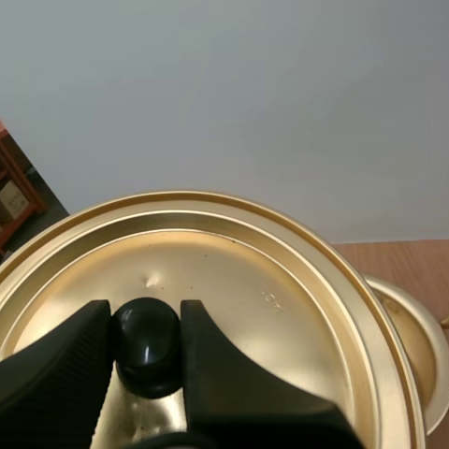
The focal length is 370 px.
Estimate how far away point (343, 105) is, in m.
0.345
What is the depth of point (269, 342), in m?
0.140
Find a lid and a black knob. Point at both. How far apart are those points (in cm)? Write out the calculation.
Lid: pixel (289, 303), depth: about 14.6 cm
Black knob: pixel (146, 325), depth: about 10.9 cm
Offset across the image: about 5.4 cm
Depth offset = 14.6 - 10.9 = 3.7 cm
Distance = sqrt(offset across the image^2 + depth offset^2) = sqrt(5.4^2 + 3.7^2) = 6.5 cm
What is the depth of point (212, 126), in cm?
39.8
